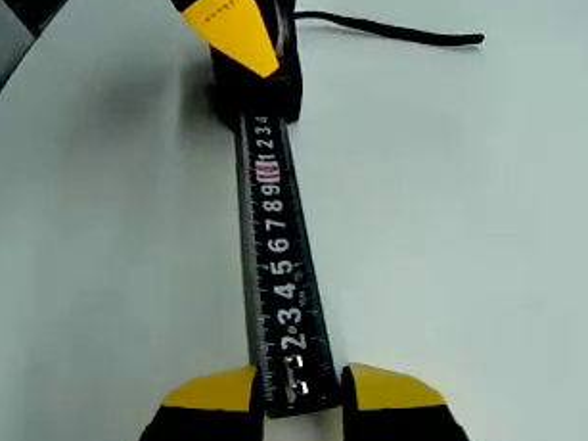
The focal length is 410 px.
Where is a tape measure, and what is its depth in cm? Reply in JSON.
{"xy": [288, 330], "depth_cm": 12.2}
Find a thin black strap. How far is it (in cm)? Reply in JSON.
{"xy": [368, 27], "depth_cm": 29.1}
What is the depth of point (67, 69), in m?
0.279
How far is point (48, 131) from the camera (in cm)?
22.5
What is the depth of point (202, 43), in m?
0.291
